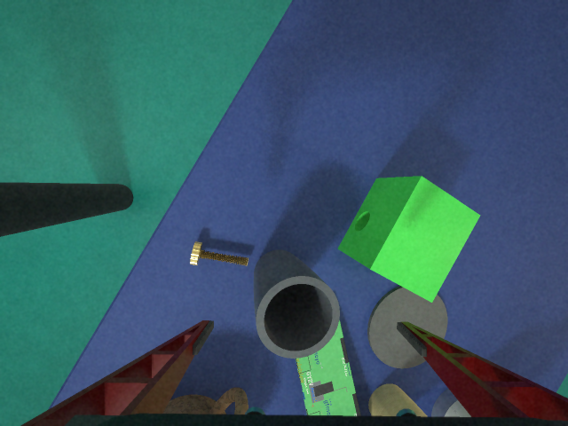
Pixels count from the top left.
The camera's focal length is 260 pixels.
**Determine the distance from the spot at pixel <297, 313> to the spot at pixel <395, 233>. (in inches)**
3.8

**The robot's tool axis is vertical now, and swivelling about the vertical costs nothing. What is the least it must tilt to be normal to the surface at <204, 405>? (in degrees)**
80

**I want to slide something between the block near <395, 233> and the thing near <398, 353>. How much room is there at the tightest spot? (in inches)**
0.7

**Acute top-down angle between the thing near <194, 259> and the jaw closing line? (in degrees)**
13

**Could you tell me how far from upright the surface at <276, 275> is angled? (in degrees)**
1

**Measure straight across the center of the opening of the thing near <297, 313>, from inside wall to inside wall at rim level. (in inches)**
1.7

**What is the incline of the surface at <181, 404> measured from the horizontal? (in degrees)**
80

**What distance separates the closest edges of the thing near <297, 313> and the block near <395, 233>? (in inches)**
1.4

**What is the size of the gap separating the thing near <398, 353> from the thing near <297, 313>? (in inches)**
3.3

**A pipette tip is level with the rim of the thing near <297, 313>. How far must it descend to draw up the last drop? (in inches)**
3.0

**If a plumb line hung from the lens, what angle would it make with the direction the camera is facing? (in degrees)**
12

